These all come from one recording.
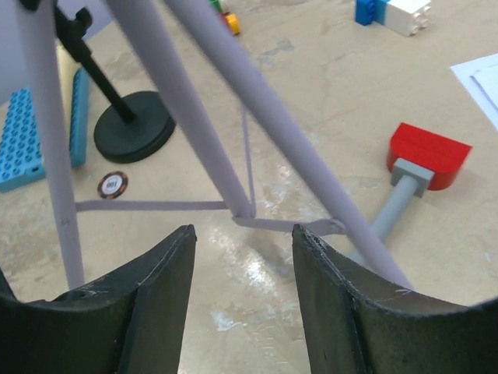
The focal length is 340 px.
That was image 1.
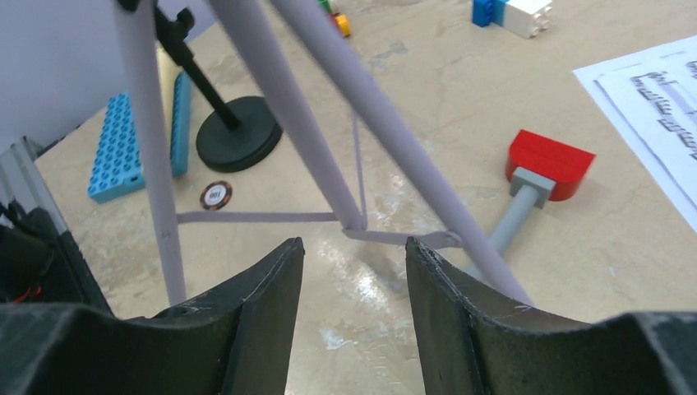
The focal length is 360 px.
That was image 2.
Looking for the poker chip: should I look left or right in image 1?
left
